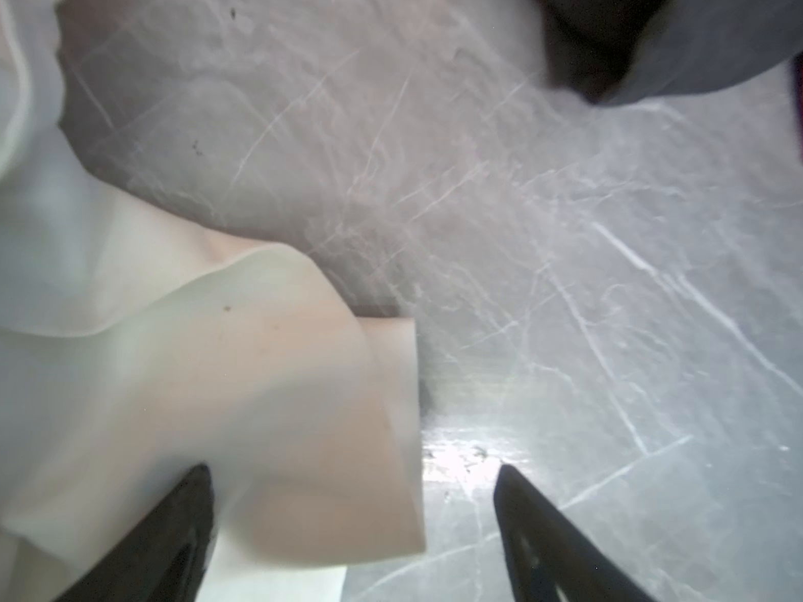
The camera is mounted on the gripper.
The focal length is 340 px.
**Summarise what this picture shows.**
A pale, folded piece of fabric-like material lies on a grey marbled surface, with a dark item at the top right and two dark gripper fingertips at the bottom edge.

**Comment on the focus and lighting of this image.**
The image is soft and somewhat blurry, with a bright glare reflecting off the surface near the bottom.

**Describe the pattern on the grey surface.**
The grey surface has a marble-like pattern of thin, irregular white veins.

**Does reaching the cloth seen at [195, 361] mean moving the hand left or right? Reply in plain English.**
Pretty sure it's left.

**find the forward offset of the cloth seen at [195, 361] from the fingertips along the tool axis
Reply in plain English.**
About 1.8 cm, forward only.

